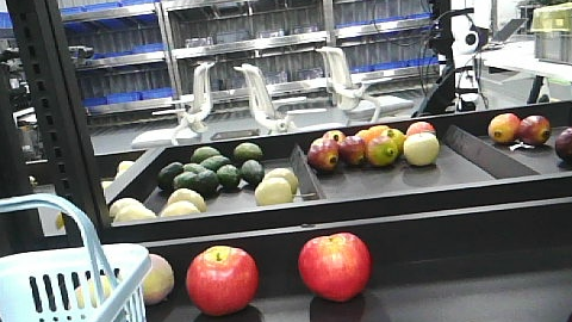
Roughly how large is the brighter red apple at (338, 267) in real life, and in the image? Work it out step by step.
Actual size ≈ 9.8 cm
Edge pixels: (298, 267), (371, 267)
Size in the image = 371 - 298 = 73 px
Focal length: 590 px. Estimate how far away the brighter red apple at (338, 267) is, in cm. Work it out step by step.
Distance = focal length * actual size / size in the image = 590 * 9.8 / 73 = 79.2 cm
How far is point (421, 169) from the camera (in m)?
1.38
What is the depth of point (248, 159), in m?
1.60
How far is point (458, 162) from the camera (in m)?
1.42
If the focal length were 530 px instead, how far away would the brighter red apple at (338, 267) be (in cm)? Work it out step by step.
Distance = focal length * actual size / size in the image = 530 * 9.8 / 73 = 71.2 cm
